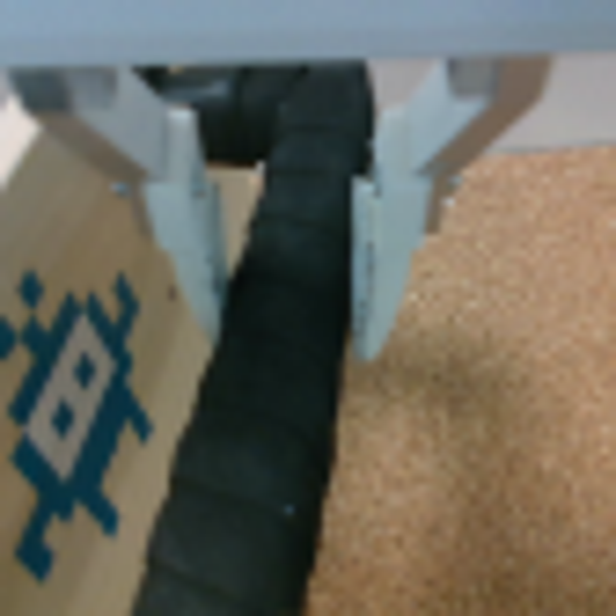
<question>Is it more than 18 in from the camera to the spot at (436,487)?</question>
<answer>no</answer>
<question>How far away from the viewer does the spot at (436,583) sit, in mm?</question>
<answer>around 282 mm</answer>
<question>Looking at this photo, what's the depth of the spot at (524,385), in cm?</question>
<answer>around 33 cm</answer>
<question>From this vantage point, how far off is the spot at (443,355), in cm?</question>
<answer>around 35 cm</answer>
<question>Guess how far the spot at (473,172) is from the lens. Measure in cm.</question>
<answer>around 43 cm</answer>
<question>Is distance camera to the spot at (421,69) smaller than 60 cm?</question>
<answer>yes</answer>
